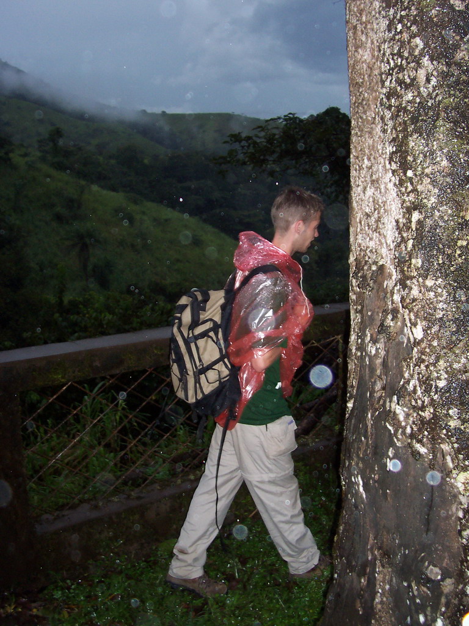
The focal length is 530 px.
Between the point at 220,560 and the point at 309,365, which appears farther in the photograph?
the point at 309,365

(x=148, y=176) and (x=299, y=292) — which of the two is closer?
(x=299, y=292)

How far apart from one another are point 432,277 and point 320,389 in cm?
340

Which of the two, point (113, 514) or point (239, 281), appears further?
point (113, 514)

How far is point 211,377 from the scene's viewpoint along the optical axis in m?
2.27

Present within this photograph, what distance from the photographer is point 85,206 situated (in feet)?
43.7

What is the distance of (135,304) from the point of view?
5.04m

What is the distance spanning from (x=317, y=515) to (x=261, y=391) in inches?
56.5

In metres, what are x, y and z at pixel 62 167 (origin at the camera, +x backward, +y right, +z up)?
(-14.27, -4.59, 3.87)

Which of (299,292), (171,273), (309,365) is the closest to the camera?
(299,292)

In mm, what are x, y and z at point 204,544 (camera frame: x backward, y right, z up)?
(-2604, -144, -1129)

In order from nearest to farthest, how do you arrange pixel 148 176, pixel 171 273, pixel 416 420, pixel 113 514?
pixel 416 420
pixel 113 514
pixel 171 273
pixel 148 176

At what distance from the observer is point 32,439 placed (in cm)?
334

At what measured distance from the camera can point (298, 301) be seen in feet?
7.20

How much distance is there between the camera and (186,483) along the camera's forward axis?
3100 millimetres

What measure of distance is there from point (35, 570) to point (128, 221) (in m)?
11.5

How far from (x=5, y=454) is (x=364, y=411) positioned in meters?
1.68

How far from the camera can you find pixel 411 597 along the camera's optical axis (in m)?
1.53

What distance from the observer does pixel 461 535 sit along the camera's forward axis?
1.42 meters

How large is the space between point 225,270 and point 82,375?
34.0 ft

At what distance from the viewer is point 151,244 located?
519 inches

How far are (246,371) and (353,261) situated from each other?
2.67 feet

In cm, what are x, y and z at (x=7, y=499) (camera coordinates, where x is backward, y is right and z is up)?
(-245, -104, -86)
